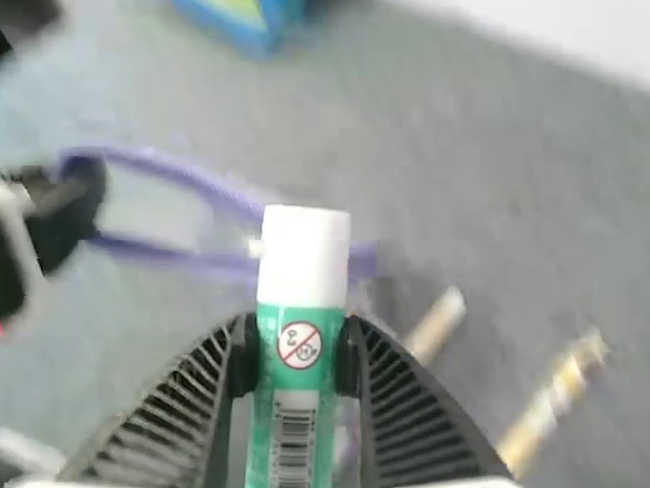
Distance of the green barrel at (298,356) from the lens? Answer: 0.124 m
farther from camera: point (360,313) than point (147,238)? Answer yes or no. Answer: No
Can you see whether point (431,106) or point (506,338) is farther from the camera? Answer: Point (431,106)
Quick sanity check: point (396,410) more than 0.2 m out from the camera? Answer yes or no. Answer: No
Give the depth of point (285,341) relative to the camera. Answer: 0.124 m
I'd like the distance from the camera to point (397,437). Answer: 0.089 m
dist the green barrel at (298,356) to point (506,338)? Answer: 0.258 m
